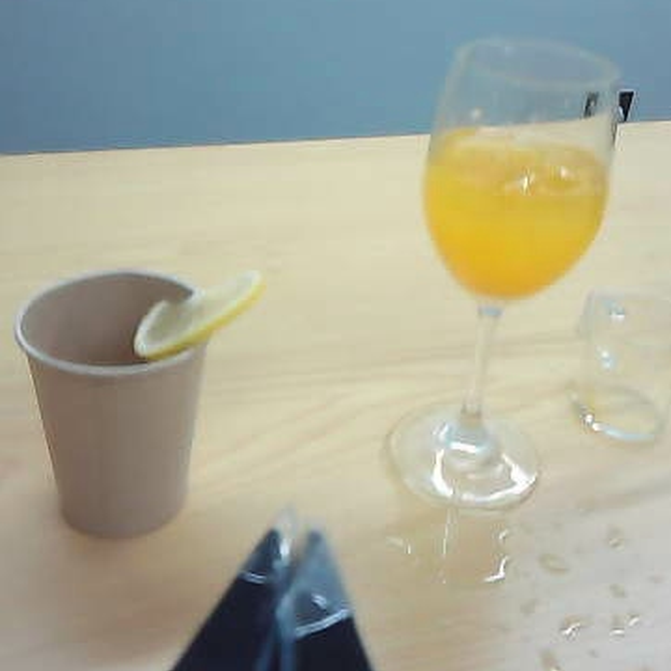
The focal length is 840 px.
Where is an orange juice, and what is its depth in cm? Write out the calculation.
Location: (511, 196)
Endpoints: (425, 213), (602, 213)
Span in pixels = 602 - 425 = 177 px
True span ≈ 7.1 cm
Distance = focal length × true span / span in pixels = 840 × 7.1 / 177 = 33.7 cm
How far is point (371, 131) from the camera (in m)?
2.168
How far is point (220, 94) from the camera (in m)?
1.960
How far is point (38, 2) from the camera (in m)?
1.661
